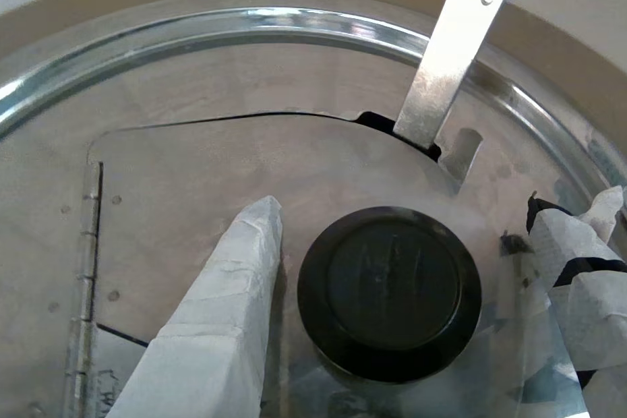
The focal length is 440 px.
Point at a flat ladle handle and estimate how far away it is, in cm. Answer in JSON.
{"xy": [448, 63], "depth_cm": 13.2}
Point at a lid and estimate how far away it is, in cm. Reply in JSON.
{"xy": [195, 170], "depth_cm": 13.1}
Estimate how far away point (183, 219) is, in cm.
12.5
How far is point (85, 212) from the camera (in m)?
0.122
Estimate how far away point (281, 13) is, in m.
0.157
